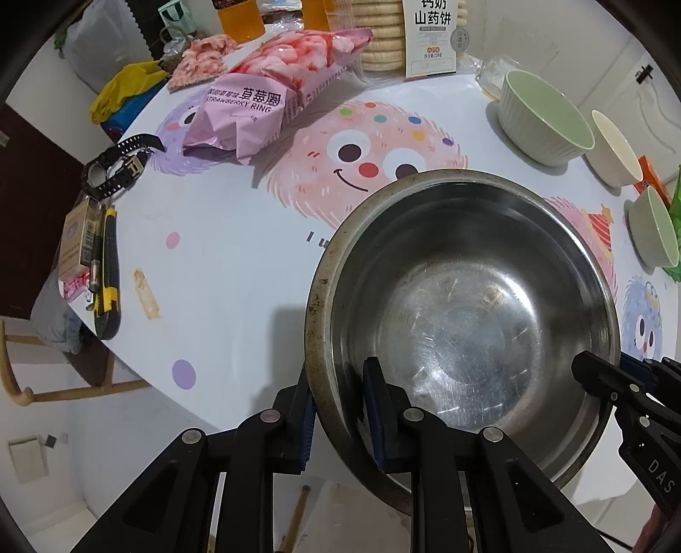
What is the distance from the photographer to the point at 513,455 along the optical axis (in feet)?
0.172

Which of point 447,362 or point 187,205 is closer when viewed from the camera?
point 447,362

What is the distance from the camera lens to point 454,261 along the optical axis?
0.154 meters

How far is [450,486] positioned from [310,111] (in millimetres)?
279

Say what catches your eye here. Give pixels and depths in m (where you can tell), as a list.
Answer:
- pink snack bag [272,101]: 0.143 m
- steel bowl [468,323]: 0.148 m
- black watch [114,166]
- biscuit pack [408,33]
- yellow utility knife [106,277]

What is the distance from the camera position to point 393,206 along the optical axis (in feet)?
0.388

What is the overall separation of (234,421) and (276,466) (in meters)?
0.127

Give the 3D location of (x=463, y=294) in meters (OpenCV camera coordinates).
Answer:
(0.076, -0.002, 0.151)

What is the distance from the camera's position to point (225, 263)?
0.600 feet

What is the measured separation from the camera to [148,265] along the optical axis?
186 millimetres

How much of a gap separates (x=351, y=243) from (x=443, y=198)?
6.0cm

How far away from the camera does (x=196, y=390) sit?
6.70 inches

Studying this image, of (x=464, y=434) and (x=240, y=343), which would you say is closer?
(x=464, y=434)

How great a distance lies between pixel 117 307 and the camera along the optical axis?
176 millimetres

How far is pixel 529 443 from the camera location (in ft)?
0.366

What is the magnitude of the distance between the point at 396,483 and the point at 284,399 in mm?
54

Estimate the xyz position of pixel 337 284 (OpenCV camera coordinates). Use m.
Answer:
(-0.002, -0.006, 0.107)

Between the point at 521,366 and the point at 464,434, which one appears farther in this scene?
the point at 521,366
